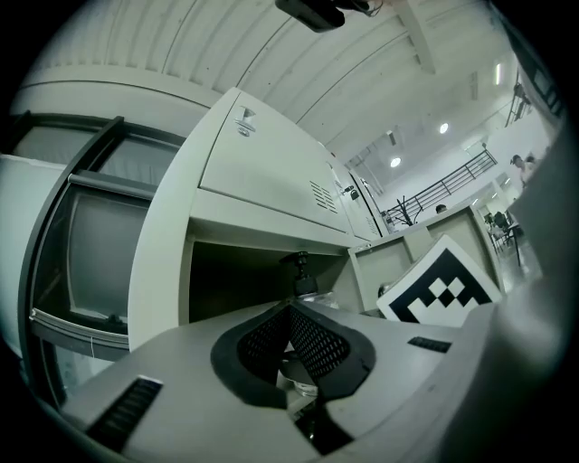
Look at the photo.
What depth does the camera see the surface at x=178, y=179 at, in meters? Close to 0.093m.
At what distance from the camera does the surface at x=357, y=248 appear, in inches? 9.0in.
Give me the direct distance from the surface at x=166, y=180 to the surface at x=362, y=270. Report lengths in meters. That's roughly 0.293m.
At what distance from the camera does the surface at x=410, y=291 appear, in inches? I'd say 2.5in.
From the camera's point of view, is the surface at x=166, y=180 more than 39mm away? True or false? true
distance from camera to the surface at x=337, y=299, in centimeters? About 25.5cm from the camera.
